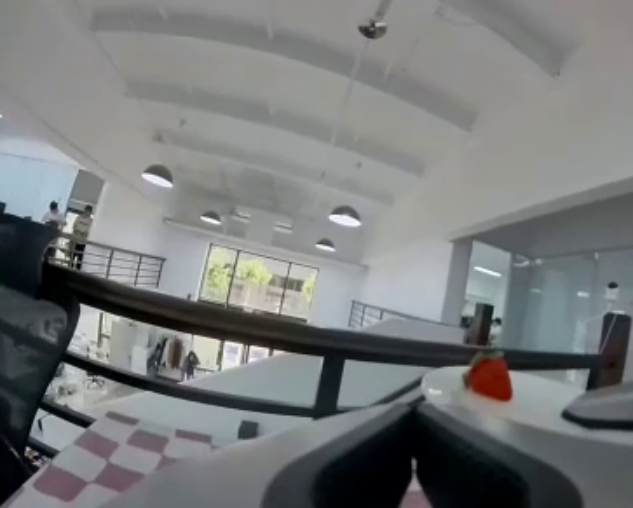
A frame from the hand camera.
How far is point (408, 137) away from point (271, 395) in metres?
approx. 3.64 meters
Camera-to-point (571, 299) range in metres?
approx. 2.60 meters
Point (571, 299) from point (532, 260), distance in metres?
approx. 1.03 meters
